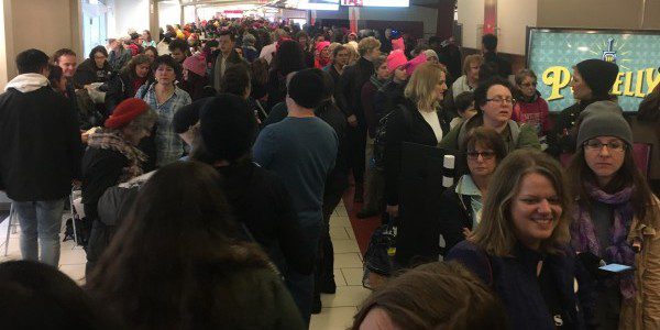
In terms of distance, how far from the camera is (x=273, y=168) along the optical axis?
3367 millimetres

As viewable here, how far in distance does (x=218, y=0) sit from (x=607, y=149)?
44.3 metres

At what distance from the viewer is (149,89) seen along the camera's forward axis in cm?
525

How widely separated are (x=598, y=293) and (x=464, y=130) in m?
1.34

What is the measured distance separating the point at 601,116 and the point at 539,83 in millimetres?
3955

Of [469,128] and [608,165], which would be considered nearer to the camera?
[608,165]

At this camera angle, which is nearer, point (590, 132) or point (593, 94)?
point (590, 132)

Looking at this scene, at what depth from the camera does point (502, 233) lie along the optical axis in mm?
2080

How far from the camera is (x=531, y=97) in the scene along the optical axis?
20.2 feet

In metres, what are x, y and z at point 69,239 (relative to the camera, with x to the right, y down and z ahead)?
(-2.41, 0.69, 6.16)

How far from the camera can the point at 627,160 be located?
2.84 metres

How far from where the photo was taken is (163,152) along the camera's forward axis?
15.8 feet

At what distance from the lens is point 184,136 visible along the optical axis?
157 inches

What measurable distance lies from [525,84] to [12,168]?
4307 millimetres

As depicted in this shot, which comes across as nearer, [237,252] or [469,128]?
[237,252]

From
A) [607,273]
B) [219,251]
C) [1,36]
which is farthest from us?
[1,36]

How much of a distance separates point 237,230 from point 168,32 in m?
13.4

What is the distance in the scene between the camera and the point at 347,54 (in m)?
7.73

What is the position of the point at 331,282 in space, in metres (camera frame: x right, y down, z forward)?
(0.01, 0.88, 5.00)

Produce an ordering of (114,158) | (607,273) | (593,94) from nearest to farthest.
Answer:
1. (607,273)
2. (114,158)
3. (593,94)

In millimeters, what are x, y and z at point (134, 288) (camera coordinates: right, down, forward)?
(-464, 294, 1582)

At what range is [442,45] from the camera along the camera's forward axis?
436 inches

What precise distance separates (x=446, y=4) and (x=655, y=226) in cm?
1566
